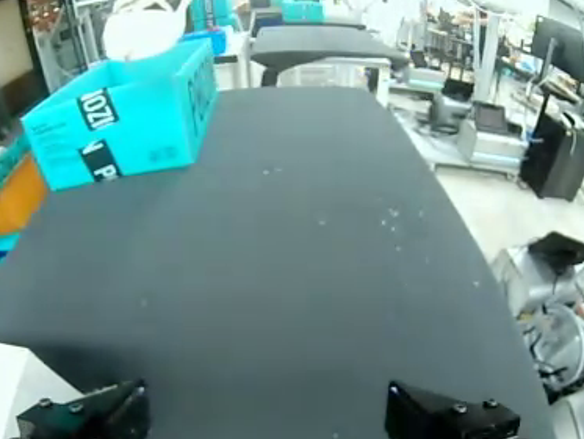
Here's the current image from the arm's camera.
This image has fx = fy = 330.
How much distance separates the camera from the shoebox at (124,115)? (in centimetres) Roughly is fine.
44cm, roughly.
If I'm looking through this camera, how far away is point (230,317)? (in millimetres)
Looks like 299mm.
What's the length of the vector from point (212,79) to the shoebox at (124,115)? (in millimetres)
roughly 333mm
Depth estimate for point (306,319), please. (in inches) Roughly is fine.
Depth: 12in.
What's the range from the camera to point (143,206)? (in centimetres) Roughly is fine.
Looks like 44cm.
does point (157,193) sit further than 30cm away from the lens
Yes
